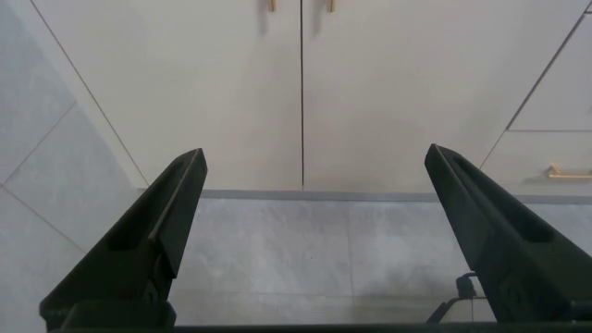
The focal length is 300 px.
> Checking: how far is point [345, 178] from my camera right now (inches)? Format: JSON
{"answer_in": 28.2}
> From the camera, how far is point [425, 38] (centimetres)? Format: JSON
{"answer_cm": 46.1}
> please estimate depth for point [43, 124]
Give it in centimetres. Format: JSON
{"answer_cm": 50.0}
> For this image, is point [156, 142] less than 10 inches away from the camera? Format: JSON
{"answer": false}
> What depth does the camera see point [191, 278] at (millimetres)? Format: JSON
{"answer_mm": 704}
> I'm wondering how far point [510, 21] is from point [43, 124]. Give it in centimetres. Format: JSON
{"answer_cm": 75.7}
